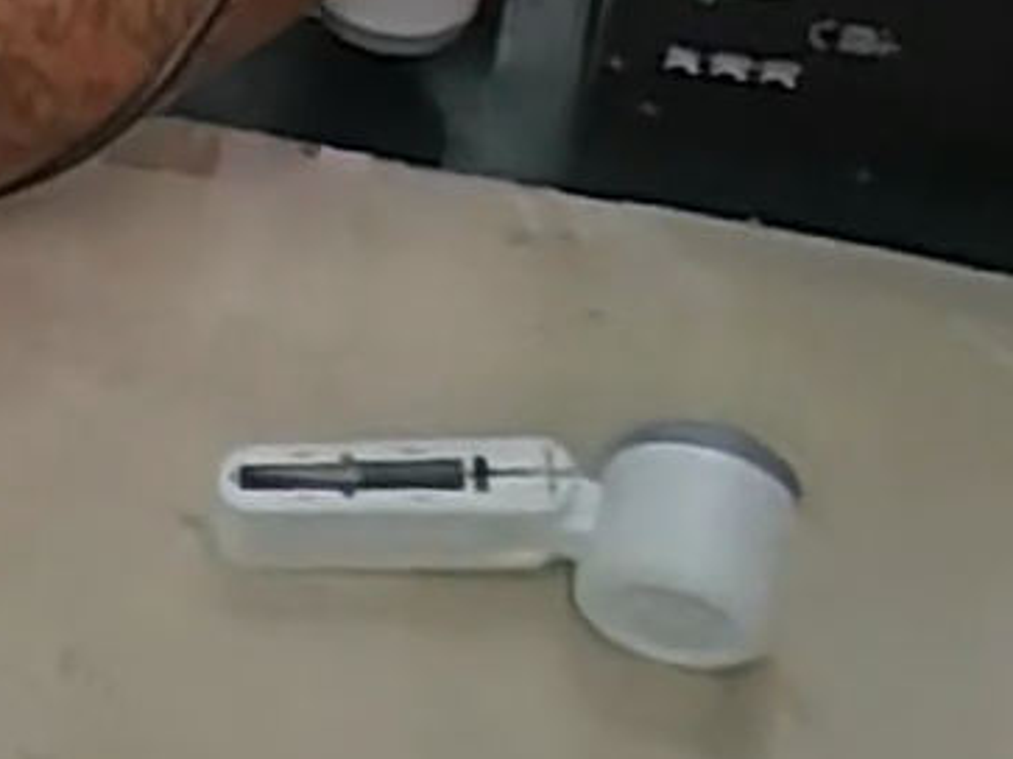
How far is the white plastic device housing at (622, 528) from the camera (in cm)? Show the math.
Endpoints: (228, 453), (785, 573)
Actual size ≈ 16.6 cm
Size in pixels = √((785 − 228)² + (573 − 453)²) = 570 px
Focal length ≈ 2090 px
Depth = focal length × actual size / size in pixels = 2090 × 16.6 / 570 = 60.9 cm
